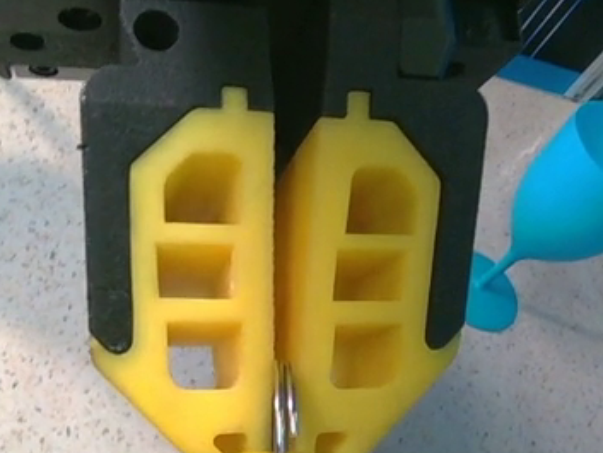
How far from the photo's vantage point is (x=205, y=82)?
0.093 m

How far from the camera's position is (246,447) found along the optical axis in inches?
3.81

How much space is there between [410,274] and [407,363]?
1.4cm

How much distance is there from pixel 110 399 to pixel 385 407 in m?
0.296

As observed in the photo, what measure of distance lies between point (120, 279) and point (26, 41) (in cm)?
4.7

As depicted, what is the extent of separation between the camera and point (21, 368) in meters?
0.355

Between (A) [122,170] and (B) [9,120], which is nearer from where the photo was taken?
(A) [122,170]

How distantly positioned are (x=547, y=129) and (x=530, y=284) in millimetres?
230

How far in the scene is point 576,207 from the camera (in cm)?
40.5

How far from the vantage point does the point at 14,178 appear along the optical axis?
16.68 inches

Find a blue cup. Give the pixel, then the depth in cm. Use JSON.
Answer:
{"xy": [597, 185], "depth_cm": 38.9}

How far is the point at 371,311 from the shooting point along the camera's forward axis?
0.102 metres

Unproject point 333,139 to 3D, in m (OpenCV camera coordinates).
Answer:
(0.005, -0.013, 0.098)

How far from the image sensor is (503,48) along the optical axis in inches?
5.12

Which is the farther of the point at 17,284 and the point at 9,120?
the point at 9,120

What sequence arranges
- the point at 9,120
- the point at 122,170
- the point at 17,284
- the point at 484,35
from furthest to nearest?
the point at 9,120
the point at 17,284
the point at 484,35
the point at 122,170

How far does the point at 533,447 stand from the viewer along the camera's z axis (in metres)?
0.465

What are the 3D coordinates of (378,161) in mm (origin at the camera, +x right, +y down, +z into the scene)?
(11, -10, 100)
